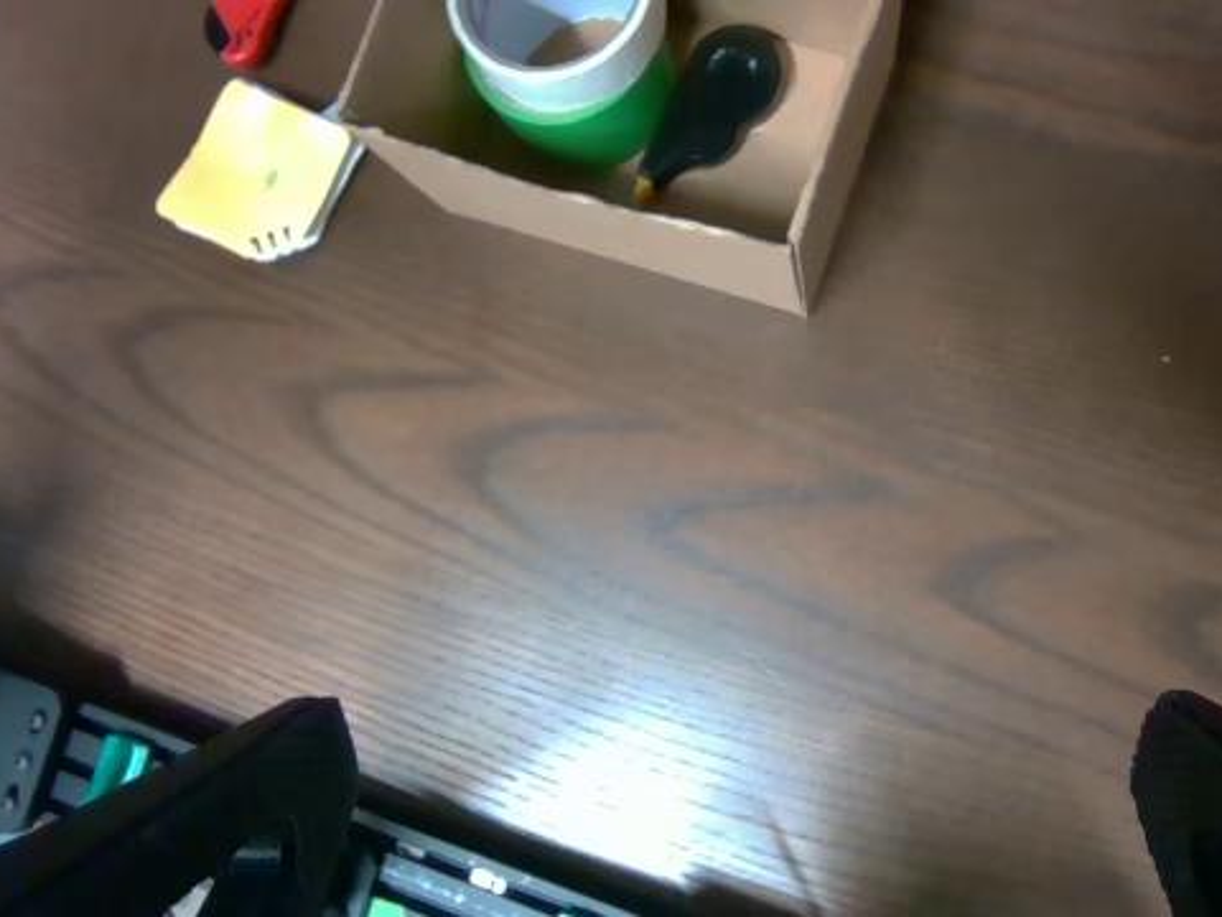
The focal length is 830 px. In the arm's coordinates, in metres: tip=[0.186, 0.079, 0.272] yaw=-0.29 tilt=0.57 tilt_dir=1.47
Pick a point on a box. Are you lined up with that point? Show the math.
Box: pixel (561, 202)
Spot straight below the gripper: (816, 613)
Error right in the picture ≈ -0.094 m
Error up in the picture ≈ 0.158 m
Picture right, in the arm's axes = (cos(yaw), sin(yaw)) = (cos(-0.29), sin(-0.29)) = (0.958, -0.286)
Picture up, in the arm's axes = (-sin(yaw), cos(yaw)) = (0.286, 0.958)
Move = error right · picture right + error up · picture up = -0.094 · (0.958, -0.286) + 0.158 · (0.286, 0.958) = (-0.045, 0.178) m
Target = tip + move = (0.186, 0.079) + (-0.045, 0.178) = (0.141, 0.257) m
Length of the move = √((-0.045)² + 0.178²) = 0.184 m
Lined up (within 0.02 m)? 0.184 ≥ 0.02, so no
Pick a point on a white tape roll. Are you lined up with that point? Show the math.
White tape roll: pixel (579, 90)
Spot straight below the gripper: (816, 613)
Error right in the picture ≈ -0.089 m
Error up in the picture ≈ 0.204 m
Picture right, in the arm's axes = (cos(yaw), sin(yaw)) = (cos(-0.29), sin(-0.29)) = (0.958, -0.286)
Picture up, in the arm's axes = (-sin(yaw), cos(yaw)) = (0.286, 0.958)
Move = error right · picture right + error up · picture up = -0.089 · (0.958, -0.286) + 0.204 · (0.286, 0.958) = (-0.027, 0.221) m
Target = tip + move = (0.186, 0.079) + (-0.027, 0.221) = (0.159, 0.300) m
Length of the move = √((-0.027)² + 0.221²) = 0.223 m
Lined up (within 0.02 m)? 0.223 ≥ 0.02, so no
